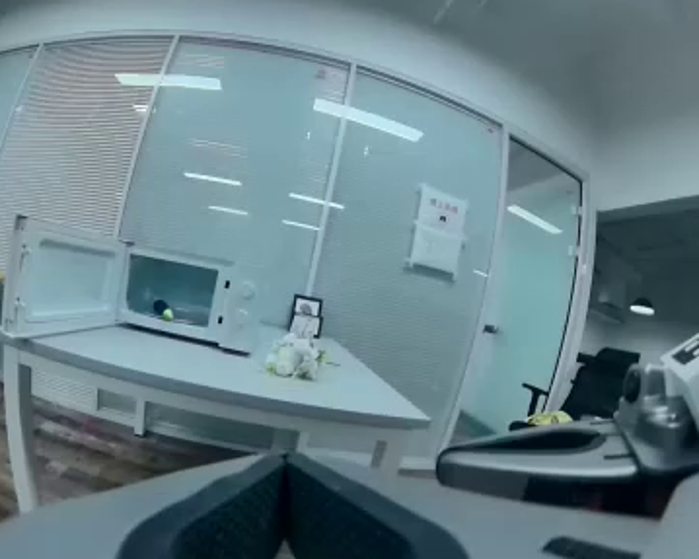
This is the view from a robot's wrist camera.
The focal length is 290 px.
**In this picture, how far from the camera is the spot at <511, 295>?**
2.018 m

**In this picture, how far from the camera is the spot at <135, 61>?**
1.274 m

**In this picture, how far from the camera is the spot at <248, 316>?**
0.738 m

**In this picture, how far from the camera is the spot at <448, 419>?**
1.768 m

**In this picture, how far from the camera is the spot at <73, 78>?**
1.153 m

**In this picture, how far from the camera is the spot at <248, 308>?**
0.743 m

